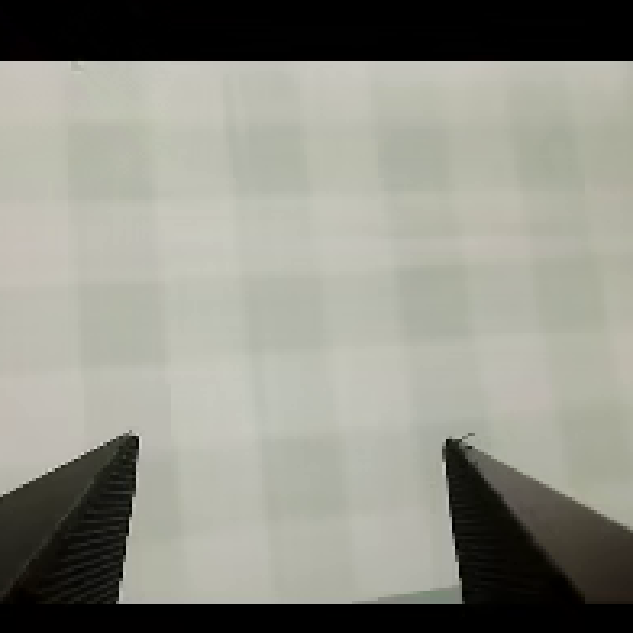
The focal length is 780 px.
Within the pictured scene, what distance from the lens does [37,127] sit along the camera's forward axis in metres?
0.36

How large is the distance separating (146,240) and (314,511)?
0.491 feet

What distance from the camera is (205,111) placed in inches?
15.10

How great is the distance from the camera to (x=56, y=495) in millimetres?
95

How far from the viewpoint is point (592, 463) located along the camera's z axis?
398 mm

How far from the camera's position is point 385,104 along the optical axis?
1.339 feet

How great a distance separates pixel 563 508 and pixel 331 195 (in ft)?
1.02

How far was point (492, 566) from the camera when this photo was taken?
0.10m

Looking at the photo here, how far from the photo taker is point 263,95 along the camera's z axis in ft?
1.29

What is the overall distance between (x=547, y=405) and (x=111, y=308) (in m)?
0.22

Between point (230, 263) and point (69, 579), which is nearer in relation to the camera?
point (69, 579)

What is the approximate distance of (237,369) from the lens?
0.36 m

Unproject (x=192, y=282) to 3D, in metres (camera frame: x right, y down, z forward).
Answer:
(-0.059, -0.016, 0.367)

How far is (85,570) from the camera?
0.316ft

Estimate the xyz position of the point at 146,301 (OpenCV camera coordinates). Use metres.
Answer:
(-0.079, -0.007, 0.360)

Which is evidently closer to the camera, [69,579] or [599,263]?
[69,579]

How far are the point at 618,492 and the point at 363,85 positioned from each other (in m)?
0.25

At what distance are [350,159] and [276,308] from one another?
0.09m

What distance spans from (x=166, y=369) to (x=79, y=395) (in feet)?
0.13

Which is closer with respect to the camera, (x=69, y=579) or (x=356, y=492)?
(x=69, y=579)

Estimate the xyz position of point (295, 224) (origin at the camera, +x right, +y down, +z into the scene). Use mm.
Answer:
(-10, -45, 384)
